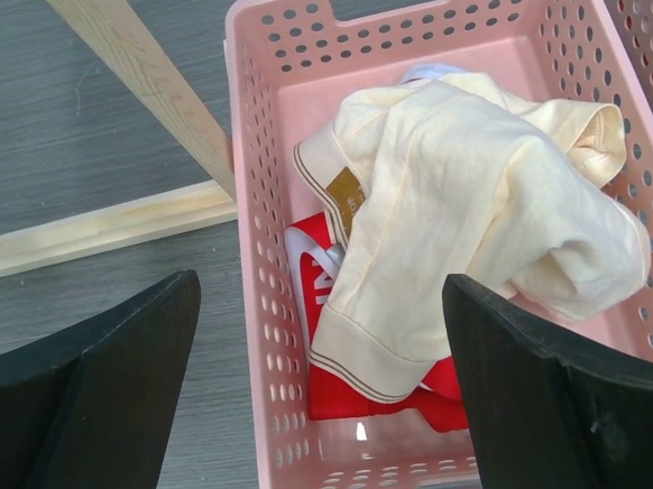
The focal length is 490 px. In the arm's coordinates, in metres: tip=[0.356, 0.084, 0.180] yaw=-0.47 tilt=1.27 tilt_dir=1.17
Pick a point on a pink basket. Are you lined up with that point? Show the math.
Pink basket: at (520, 26)
Spot straight below the gripper: (359, 334)
Offset right in the image ≈ 0.114 m
Offset up in the image ≈ 0.218 m
Image right, in the arm's axes = (cos(yaw), sin(yaw)) = (cos(-0.47), sin(-0.47)) = (0.892, -0.453)
Image up, in the arm's axes = (-sin(yaw), cos(yaw)) = (0.453, 0.892)
Move = offset right * image right + offset up * image up = 0.114 * (0.892, -0.453) + 0.218 * (0.453, 0.892) = (0.200, 0.143) m
Target = tip + move = (0.356, 0.084) + (0.200, 0.143) = (0.556, 0.227) m
Distance to move = sqrt(0.200^2 + 0.143^2) = 0.246 m
Lined up (within 0.02 m)? 0.246 >= 0.02, so no
